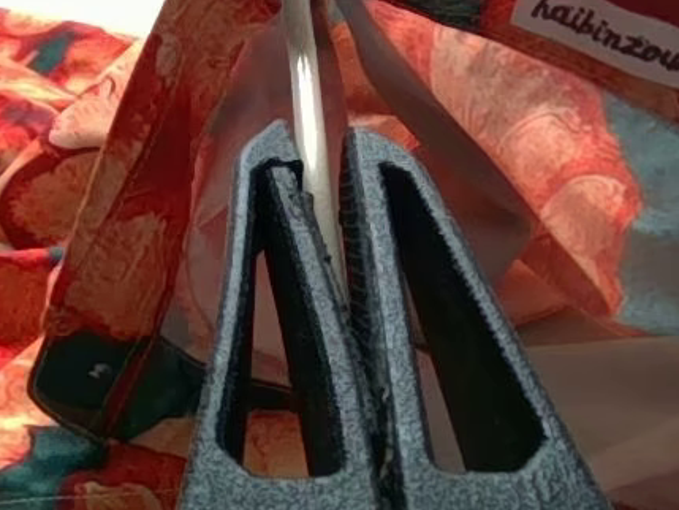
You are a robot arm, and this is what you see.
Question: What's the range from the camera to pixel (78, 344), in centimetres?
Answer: Around 23.7 cm.

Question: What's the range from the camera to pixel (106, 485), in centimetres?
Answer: Around 23.7 cm.

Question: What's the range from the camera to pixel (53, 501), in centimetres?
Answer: Around 23.3 cm.

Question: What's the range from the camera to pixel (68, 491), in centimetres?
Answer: Around 23.5 cm.

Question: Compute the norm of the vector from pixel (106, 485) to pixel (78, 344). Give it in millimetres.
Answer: Around 33 mm.

